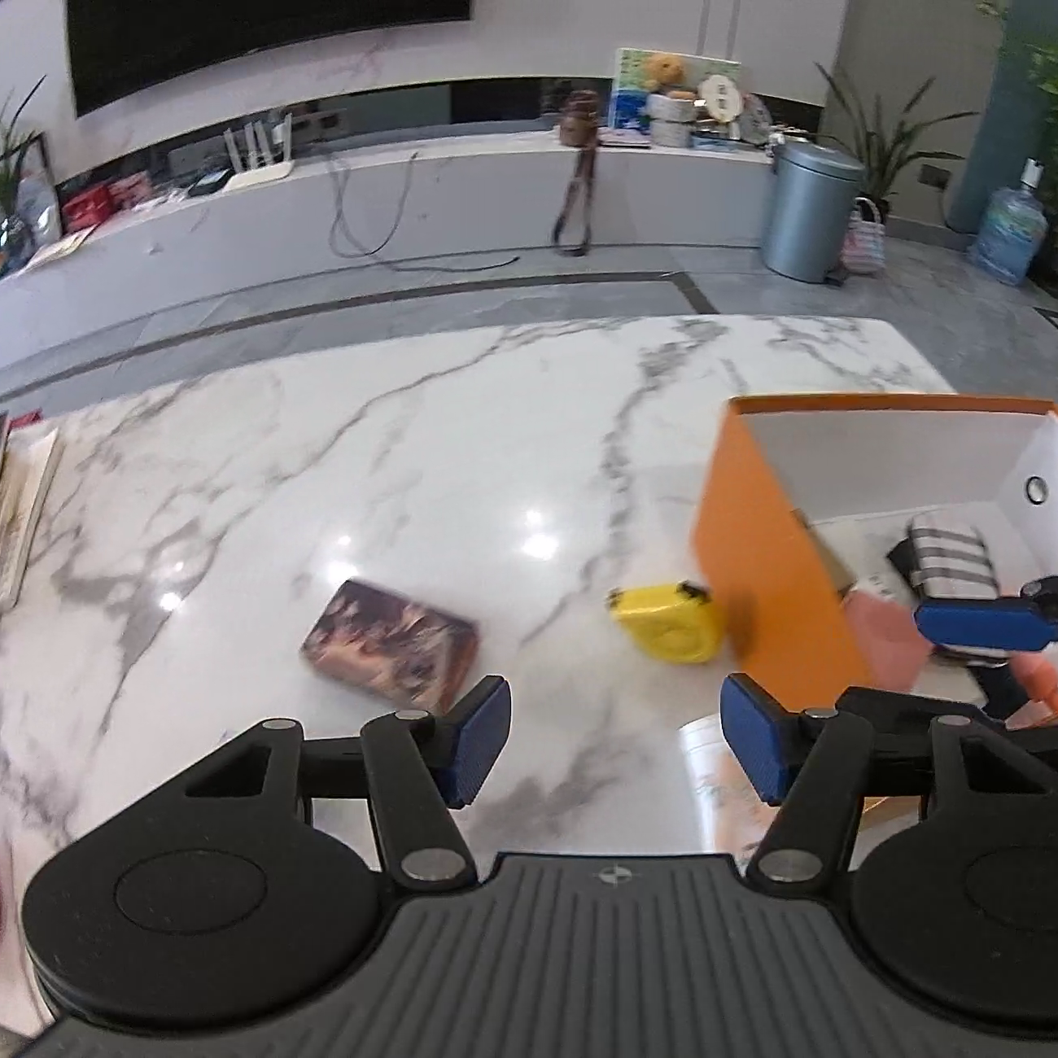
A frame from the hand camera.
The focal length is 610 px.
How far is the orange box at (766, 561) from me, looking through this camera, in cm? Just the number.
29.2
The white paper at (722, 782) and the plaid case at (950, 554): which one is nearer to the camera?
white paper
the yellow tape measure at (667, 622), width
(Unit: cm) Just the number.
5.4
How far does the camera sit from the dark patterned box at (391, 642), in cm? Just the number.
30.8
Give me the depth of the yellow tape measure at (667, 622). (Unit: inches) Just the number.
12.3
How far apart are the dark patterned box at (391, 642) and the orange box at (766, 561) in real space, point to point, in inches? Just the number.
7.8
